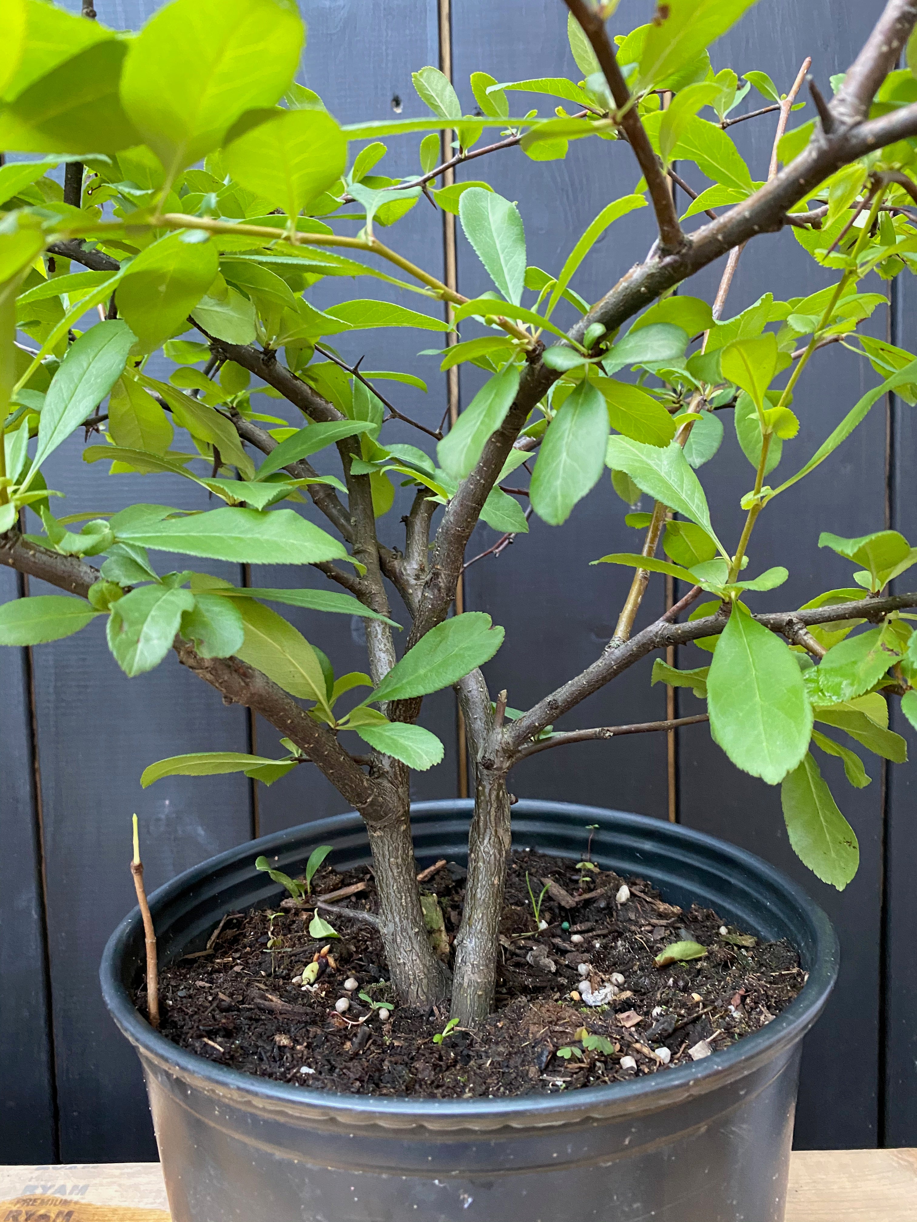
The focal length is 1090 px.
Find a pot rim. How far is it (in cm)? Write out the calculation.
Location: (521, 1103)
Opposite edges: (118, 1018), (827, 994)
Apparent span = √((827 - 118)² + (1018 - 994)²) = 709 px
Real span ≈ 22.7 cm
Distance from the camera = focal length × real span / apparent span = 1090 × 22.7 / 709 = 34.9 cm
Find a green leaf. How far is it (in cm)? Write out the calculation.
Location: (240, 538)
Opposite edges: (118, 530), (342, 545)
Apparent span = √((342 - 118)² + (545 - 530)²) = 225 px
Real span ≈ 6.5 cm
Distance from the camera = focal length × real span / apparent span = 1090 × 6.5 / 225 = 31.5 cm
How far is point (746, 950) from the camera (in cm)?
46.6
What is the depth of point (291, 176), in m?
0.28
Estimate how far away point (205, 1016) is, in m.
0.44
